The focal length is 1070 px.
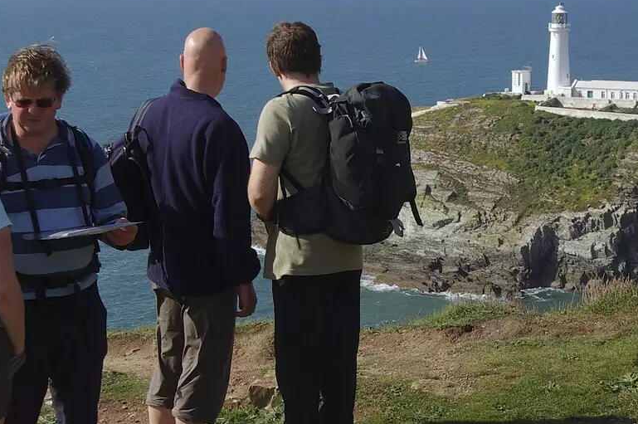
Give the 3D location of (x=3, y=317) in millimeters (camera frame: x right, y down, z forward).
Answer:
(-1362, 462, 4798)

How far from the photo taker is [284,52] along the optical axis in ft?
19.5

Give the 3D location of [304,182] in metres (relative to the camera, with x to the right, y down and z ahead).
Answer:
(-0.08, -0.16, 5.91)

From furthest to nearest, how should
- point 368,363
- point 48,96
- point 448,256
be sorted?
point 448,256, point 368,363, point 48,96

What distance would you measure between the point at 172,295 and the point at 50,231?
0.92 metres

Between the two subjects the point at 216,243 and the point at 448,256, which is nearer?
the point at 216,243

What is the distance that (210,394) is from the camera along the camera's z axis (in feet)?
20.2

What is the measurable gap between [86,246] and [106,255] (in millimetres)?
51570

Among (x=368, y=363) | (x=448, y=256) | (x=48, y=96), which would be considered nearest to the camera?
(x=48, y=96)

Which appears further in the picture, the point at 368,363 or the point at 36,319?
the point at 368,363

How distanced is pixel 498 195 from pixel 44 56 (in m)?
55.6

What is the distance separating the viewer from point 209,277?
5949 millimetres

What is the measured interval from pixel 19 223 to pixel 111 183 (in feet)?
1.64

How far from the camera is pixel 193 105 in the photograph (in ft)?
19.2

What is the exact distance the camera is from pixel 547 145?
64.6m

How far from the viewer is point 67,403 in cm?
577

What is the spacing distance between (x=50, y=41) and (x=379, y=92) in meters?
2.06

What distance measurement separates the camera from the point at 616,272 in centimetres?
5532

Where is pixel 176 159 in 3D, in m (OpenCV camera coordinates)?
(-0.76, -0.28, 5.86)

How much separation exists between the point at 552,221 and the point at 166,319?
51981mm

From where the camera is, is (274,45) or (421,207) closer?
(274,45)

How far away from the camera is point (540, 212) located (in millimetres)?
57371

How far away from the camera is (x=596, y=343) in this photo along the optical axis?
8525 mm
